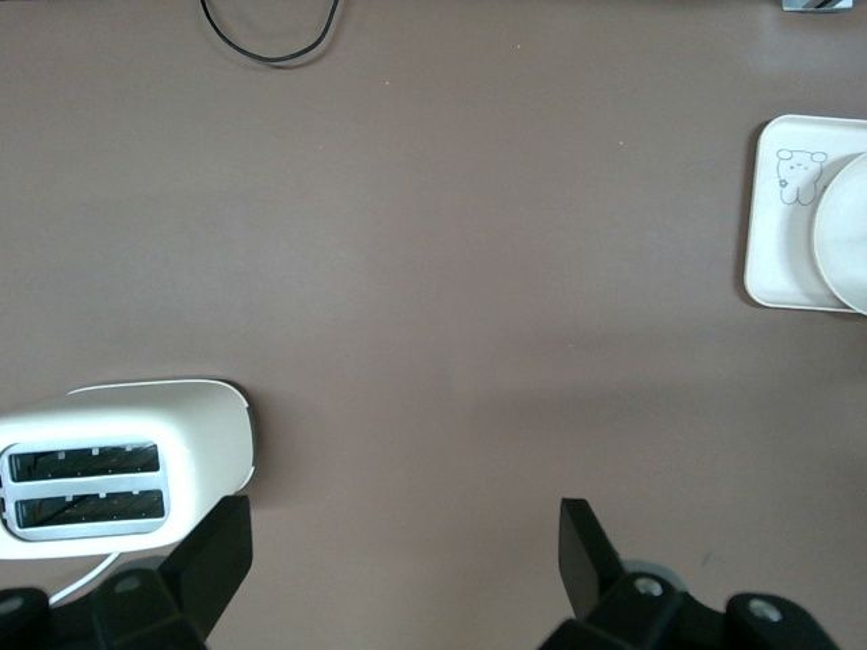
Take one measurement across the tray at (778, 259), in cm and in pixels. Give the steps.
Real size ≈ 22.1 cm
Edge pixels: (796, 308), (814, 116)
Size in the image = sqrt((814 - 796)^2 + (308 - 116)^2) = 193 px
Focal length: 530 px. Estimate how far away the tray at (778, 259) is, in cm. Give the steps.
Distance from the camera = focal length * real size / size in the image = 530 * 22.1 / 193 = 60.7 cm
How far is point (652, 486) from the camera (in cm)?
63.1
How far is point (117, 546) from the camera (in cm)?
45.6
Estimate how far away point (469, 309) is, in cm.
61.1
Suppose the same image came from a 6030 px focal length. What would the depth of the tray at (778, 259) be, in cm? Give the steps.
Distance from the camera = focal length * real size / size in the image = 6030 * 22.1 / 193 = 690.5 cm
